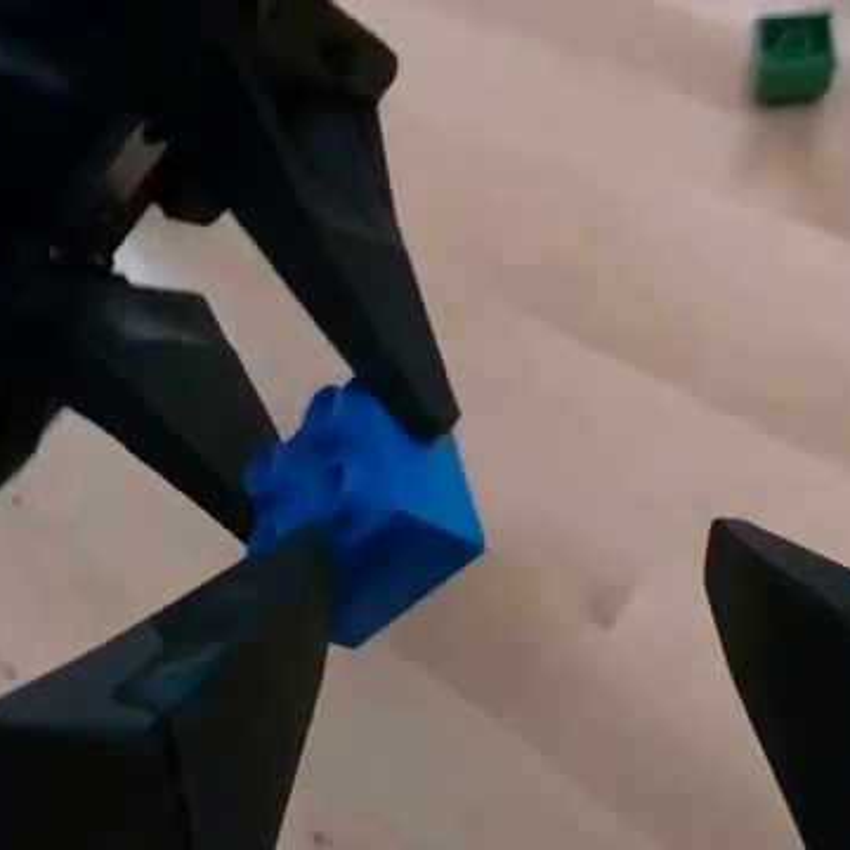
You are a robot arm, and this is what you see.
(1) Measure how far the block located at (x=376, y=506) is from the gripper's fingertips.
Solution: ~2.4 centimetres.
